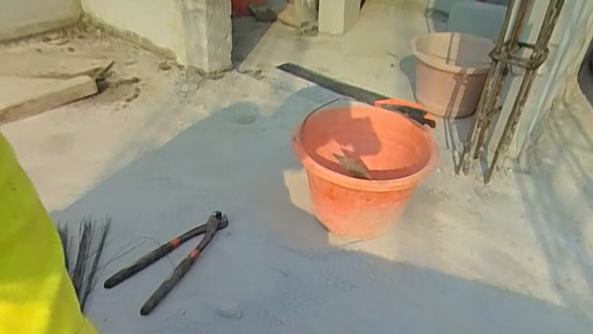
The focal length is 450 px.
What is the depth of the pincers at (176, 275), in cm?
73.5
